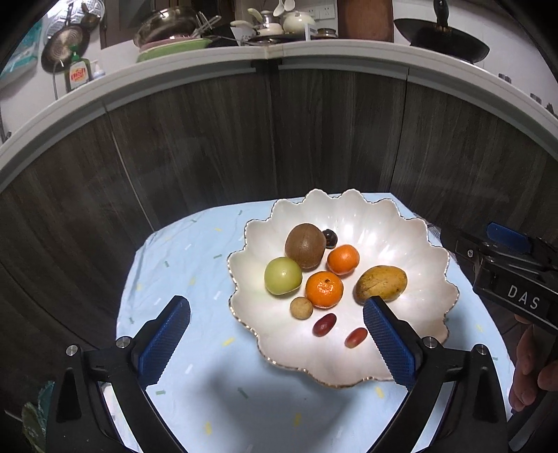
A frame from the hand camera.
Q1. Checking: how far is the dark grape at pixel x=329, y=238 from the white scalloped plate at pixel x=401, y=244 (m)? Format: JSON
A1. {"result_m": 0.115}

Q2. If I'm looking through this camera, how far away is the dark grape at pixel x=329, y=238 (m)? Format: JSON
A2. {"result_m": 0.312}

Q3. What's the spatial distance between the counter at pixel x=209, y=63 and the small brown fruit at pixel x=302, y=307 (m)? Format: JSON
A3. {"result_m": 0.510}

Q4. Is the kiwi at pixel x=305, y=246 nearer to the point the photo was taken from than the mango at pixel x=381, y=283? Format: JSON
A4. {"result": false}

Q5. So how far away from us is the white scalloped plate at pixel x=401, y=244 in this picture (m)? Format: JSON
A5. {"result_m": 0.285}

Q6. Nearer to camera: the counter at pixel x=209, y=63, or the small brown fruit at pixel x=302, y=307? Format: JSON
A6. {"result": "small brown fruit"}

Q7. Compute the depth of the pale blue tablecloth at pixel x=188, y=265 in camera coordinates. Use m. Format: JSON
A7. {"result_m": 0.321}

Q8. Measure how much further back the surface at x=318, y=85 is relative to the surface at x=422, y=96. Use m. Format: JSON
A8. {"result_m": 0.140}

